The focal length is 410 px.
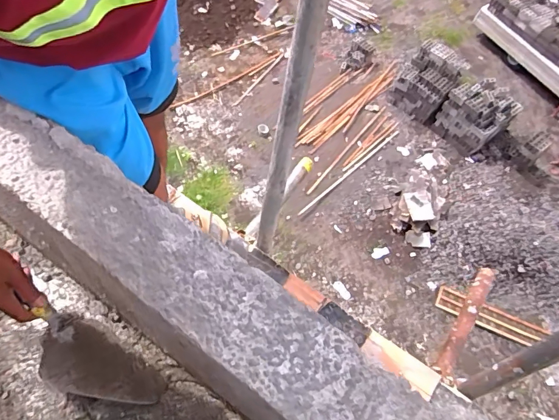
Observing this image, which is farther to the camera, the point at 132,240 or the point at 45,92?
the point at 45,92

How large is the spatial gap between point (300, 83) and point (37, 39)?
472 millimetres

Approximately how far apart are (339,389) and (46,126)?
438mm

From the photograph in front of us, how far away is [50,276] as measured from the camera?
69.4 centimetres

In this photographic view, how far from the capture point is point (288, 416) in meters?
0.35

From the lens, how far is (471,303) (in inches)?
47.15

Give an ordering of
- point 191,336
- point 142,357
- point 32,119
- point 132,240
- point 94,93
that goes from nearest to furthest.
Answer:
1. point 191,336
2. point 132,240
3. point 32,119
4. point 94,93
5. point 142,357

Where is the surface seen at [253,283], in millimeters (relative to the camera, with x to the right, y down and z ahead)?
(-27, 74, 408)

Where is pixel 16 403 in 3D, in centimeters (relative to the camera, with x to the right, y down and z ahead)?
(-38.3, 28.2, 59.2)

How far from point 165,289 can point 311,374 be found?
15.9 centimetres

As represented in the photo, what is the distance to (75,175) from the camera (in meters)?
0.46

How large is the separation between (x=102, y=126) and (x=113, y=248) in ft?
0.67

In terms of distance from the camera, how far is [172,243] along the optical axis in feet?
1.40

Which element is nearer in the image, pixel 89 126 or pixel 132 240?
pixel 132 240

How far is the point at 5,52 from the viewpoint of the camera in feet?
1.45

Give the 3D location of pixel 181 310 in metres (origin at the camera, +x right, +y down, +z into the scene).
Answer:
(-0.093, 0.095, 0.387)

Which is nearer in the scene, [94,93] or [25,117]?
[25,117]

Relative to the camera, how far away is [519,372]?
34.04 inches

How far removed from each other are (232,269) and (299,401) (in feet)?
0.45

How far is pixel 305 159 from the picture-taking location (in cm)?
141.3

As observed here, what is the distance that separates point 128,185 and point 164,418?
14.47 inches

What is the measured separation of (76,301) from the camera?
0.68 m

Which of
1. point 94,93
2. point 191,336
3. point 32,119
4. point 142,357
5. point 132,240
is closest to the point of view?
point 191,336
